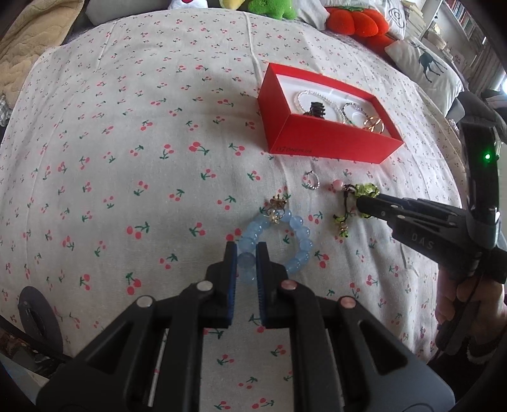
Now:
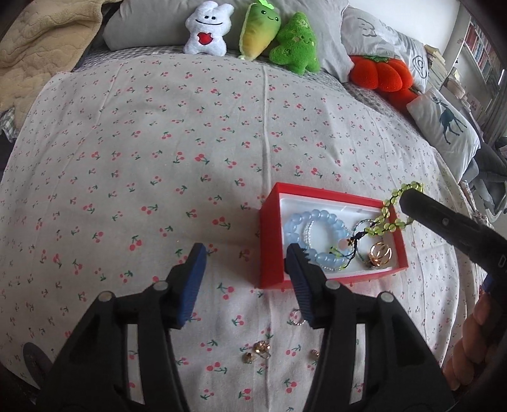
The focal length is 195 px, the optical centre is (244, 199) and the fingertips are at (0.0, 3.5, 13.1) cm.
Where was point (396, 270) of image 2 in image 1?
[391, 143]
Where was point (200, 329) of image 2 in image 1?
[215, 186]
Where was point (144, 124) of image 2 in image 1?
[144, 56]
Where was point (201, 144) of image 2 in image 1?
[199, 60]
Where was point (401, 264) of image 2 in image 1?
[394, 137]
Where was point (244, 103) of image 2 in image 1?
[231, 36]
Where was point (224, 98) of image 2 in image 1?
[213, 33]
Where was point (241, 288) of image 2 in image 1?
[252, 149]
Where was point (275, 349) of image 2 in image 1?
[296, 211]
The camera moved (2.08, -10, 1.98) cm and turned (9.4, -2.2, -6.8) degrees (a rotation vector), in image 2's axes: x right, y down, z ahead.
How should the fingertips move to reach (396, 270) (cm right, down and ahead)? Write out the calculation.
In image 1: (391, 143)
Lens distortion: too large to triangulate
Depth by eye ≈ 15.9 cm
Right of the camera ≈ 17.0 cm
Down from the camera ≈ 7.9 cm
Offset = (right, down, depth) - fingertips = (17.0, 7.9, 15.9) - (0.0, 3.5, 13.1) = (17.0, 4.4, 2.8) cm
Would the fingertips close on that exact spot? no
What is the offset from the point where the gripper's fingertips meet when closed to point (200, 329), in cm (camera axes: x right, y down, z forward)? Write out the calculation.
In image 1: (215, 186)
Lens distortion: too large to triangulate
Depth by eye ≈ 13.9 cm
Right of the camera ≈ -3.9 cm
Down from the camera ≈ 11.3 cm
Offset = (right, down, depth) - fingertips = (-3.9, 11.3, 13.9) - (0.0, 3.5, 13.1) = (-3.9, 7.8, 0.8) cm
Would the fingertips close on that exact spot? no
